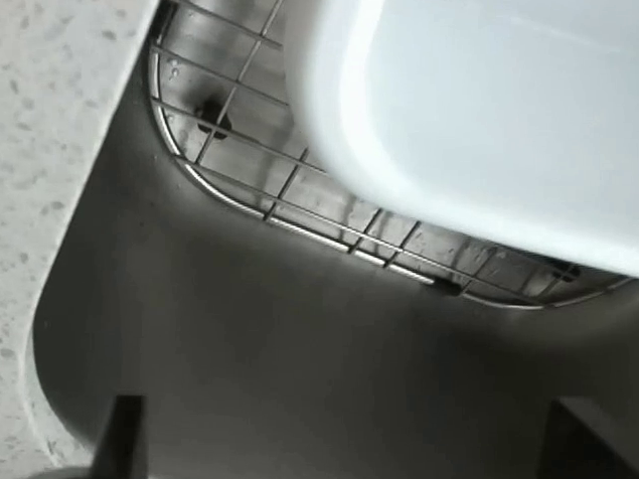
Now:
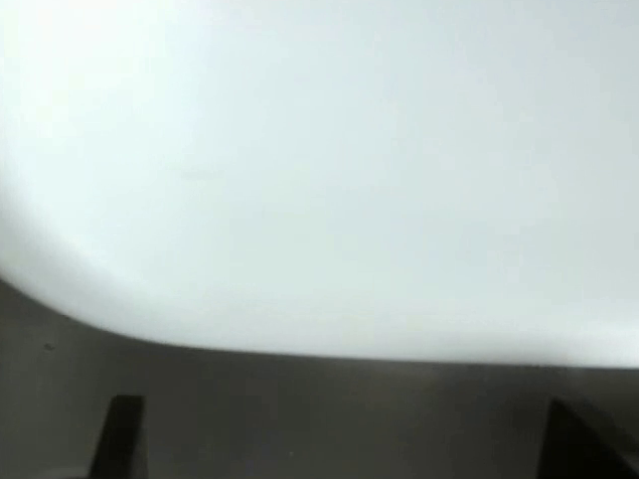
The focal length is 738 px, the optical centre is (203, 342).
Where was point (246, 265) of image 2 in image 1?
[442, 172]
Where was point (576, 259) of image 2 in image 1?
[607, 208]
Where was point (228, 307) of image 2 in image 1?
[429, 194]
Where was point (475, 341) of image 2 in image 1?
[549, 242]
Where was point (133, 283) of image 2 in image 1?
[384, 169]
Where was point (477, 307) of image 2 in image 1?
[555, 223]
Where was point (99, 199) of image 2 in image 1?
[378, 116]
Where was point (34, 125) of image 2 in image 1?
[367, 67]
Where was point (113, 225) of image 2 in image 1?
[382, 133]
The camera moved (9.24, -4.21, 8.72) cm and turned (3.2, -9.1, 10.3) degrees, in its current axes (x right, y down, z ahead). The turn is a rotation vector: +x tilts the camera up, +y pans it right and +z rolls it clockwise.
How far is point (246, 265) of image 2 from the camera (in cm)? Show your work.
Match in image 1: (442, 172)
Lens distortion: small
Corrected for the turn = (442, 172) rotated by (-3.2, 9.1, -10.3) degrees = (541, 153)
Shift in x = 541 - 246 = 295 px
Pixels from centre = 541 - 203 = 338 px
Depth = (focal length × move right - pixels from centre × move ahead) / shift = (738 × 9.24 - 338 × 8.72) / 295 = (6819.12 - 2947.36) / 295 = 3871.76 / 295 = 13.1 cm
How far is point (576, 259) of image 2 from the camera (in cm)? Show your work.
Match in image 1: (607, 208)
Lens distortion: small
Corrected for the turn = (607, 208) rotated by (-3.2, 9.1, -10.3) degrees = (737, 151)
Shift in x = 737 - 576 = 161 px
Pixels from centre = 737 - 203 = 534 px
Depth = (focal length × move right - pixels from centre × move ahead) / shift = (738 × 9.24 - 534 × 8.72) / 161 = (6819.12 - 4656.48) / 161 = 2162.64 / 161 = 13.4 cm
